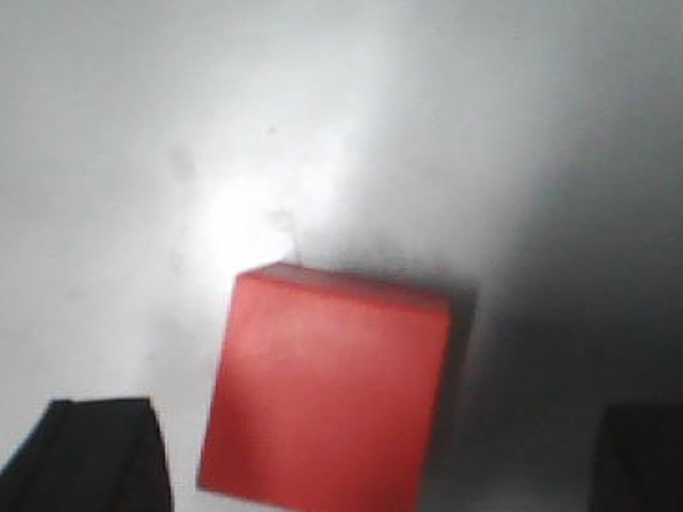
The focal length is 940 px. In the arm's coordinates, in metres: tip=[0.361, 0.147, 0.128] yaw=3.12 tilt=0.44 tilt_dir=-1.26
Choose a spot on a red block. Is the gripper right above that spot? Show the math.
Red block: at (333, 359)
Spot straight below the gripper: (390, 422)
Gap right in the picture ≈ -0.009 m
Gap up in the picture ≈ 0.010 m
Picture right, in the arm's axes = (cos(yaw), sin(yaw)) = (cos(3.12), sin(3.12)) = (-1.000, 0.022)
Picture up, in the arm's axes = (-sin(yaw), cos(yaw)) = (-0.022, -1.000)
Move = gap right × picture right + gap up × picture up = -0.009 × (-1.000, 0.022) + 0.010 × (-0.022, -1.000) = (0.009, -0.010) m
New position = tip + move = (0.361, 0.147) + (0.009, -0.010) = (0.370, 0.137) m
Distance to move = √(0.009² + (-0.010)²) = 0.013 m
Lined up (within 0.02 m)? 0.013 < 0.02, so yes
